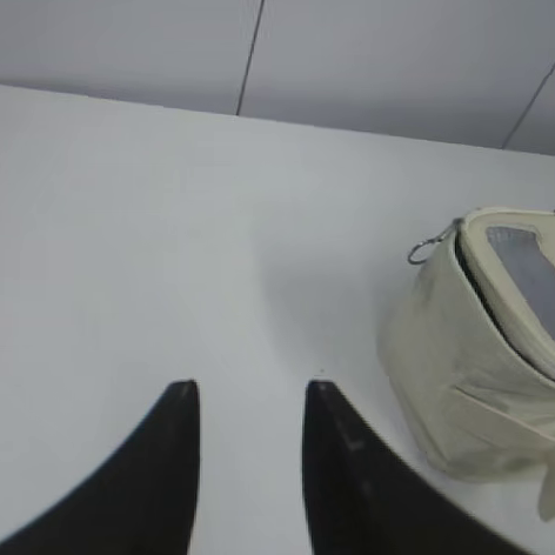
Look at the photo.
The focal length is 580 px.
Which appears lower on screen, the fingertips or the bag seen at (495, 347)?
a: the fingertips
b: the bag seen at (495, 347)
a: the fingertips
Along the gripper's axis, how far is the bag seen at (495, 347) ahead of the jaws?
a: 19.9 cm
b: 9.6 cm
a: 19.9 cm
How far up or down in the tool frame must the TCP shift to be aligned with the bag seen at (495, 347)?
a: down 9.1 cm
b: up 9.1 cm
a: down 9.1 cm
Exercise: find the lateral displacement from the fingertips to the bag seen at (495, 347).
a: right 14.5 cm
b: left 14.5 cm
a: right 14.5 cm
